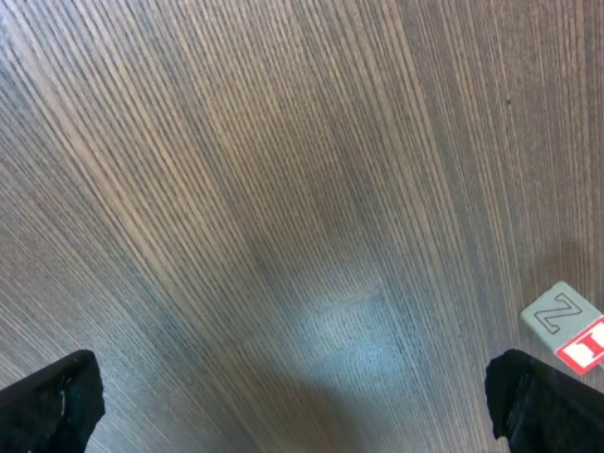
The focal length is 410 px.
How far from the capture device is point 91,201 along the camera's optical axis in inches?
6.59

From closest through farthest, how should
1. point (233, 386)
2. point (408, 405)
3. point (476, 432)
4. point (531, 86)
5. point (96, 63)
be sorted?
1. point (96, 63)
2. point (531, 86)
3. point (233, 386)
4. point (408, 405)
5. point (476, 432)

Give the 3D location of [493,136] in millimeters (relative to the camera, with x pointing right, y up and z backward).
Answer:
(83, 39, -175)

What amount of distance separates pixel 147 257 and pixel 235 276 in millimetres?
40

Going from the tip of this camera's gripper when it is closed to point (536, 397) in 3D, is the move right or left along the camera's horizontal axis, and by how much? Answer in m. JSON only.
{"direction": "right", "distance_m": 0.047}

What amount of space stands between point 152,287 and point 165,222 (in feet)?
0.115

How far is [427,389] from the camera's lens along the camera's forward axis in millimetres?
247

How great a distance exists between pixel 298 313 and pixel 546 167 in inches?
5.34

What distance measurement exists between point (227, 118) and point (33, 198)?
8.5cm

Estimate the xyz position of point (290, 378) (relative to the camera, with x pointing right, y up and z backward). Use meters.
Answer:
(-0.007, -0.085, -0.228)

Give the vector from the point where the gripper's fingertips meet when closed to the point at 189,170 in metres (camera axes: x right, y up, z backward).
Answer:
(-0.045, 0.057, -0.071)

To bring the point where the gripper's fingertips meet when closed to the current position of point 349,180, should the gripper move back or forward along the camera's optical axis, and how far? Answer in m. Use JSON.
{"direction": "forward", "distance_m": 0.081}

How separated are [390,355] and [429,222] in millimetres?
84

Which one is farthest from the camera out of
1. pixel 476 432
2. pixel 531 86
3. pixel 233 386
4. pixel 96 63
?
pixel 476 432

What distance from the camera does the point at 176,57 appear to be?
0.481ft

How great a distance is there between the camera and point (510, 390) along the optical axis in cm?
8.9

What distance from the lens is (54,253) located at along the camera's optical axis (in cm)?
17.6

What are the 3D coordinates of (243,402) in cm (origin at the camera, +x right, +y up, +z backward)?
(-3.3, -10.0, -23.2)

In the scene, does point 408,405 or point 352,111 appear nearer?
point 352,111

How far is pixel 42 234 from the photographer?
0.171 m

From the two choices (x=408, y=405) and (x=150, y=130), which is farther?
(x=408, y=405)

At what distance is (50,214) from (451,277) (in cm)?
18.7

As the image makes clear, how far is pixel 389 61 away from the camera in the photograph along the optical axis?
15.6cm

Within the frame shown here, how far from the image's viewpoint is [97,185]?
0.539 feet

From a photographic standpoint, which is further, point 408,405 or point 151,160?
point 408,405

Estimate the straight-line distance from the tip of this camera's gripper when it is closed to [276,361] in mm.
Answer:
132

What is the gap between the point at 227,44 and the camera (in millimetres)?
146
